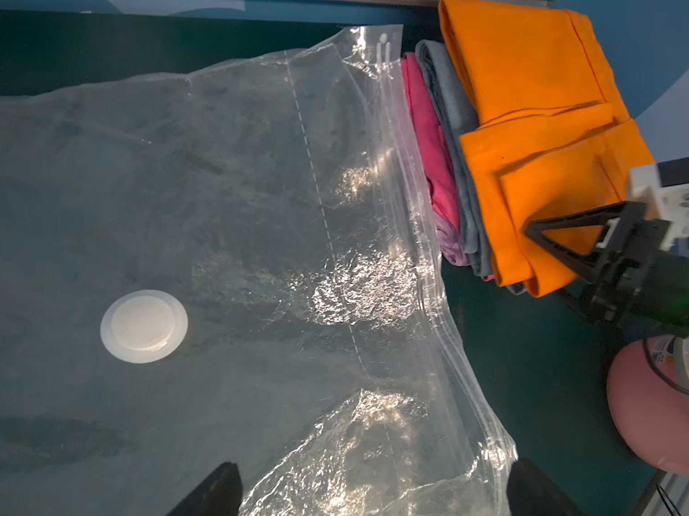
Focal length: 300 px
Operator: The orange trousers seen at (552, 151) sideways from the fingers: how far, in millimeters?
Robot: Right: 179 millimeters
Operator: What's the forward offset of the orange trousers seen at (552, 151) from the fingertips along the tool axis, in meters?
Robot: About 0.265 meters
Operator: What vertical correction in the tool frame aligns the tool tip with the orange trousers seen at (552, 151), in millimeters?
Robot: Up: 58 millimeters
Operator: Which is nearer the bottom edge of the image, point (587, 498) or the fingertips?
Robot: Point (587, 498)
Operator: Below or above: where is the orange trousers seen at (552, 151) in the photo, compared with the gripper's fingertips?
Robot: Above
